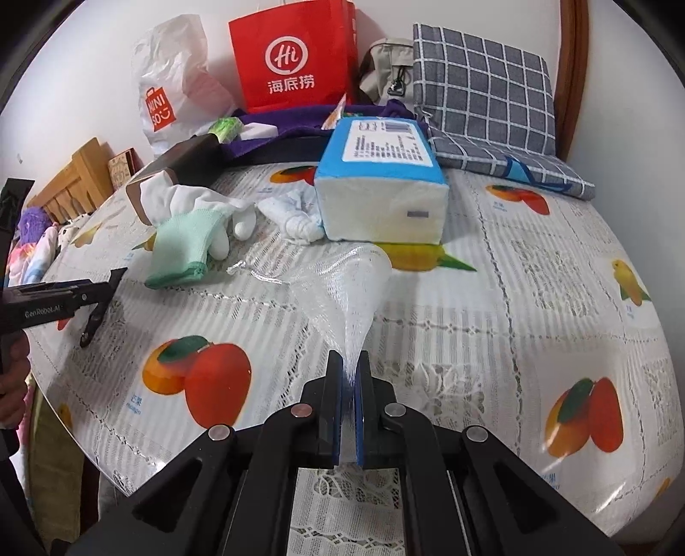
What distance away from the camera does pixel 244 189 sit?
0.273m

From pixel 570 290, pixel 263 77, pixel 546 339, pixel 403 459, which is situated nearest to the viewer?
pixel 403 459

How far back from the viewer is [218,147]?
285 mm

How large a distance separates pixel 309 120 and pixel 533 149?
0.412 meters

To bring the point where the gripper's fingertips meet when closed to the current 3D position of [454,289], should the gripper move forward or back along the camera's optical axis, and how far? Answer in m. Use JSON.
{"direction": "forward", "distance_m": 0.033}

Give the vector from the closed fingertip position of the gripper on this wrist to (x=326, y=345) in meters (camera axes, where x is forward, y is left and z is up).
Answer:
(0.015, 0.013, 0.006)

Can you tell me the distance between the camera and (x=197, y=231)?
6.73 inches

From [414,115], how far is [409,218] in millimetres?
289

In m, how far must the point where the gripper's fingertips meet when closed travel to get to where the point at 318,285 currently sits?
0.042

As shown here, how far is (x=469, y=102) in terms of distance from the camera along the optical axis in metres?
0.309

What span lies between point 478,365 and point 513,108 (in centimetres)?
44.1

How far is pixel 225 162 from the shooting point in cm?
30.8

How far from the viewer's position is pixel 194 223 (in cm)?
17.5

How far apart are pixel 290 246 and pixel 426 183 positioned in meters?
0.109

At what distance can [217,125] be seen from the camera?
338 mm

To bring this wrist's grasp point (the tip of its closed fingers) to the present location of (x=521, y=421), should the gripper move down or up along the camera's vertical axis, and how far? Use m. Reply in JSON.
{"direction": "down", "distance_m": 0.032}

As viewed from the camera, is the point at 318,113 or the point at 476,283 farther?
the point at 318,113

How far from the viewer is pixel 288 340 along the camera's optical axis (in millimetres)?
147

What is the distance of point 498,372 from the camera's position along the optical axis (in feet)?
0.406

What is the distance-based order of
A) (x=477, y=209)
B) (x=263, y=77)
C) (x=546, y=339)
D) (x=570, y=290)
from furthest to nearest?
(x=263, y=77) > (x=477, y=209) > (x=570, y=290) > (x=546, y=339)

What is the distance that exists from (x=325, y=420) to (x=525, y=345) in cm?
13.0

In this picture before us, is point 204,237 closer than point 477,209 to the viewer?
Yes

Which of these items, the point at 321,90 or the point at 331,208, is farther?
the point at 321,90

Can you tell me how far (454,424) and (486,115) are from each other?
445 mm

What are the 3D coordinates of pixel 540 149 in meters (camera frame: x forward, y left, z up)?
(0.321, -0.340, 0.250)

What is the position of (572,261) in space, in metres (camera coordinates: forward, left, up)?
(0.176, -0.207, 0.027)

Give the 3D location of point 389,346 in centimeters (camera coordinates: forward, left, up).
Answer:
(14.1, -2.3, -3.0)
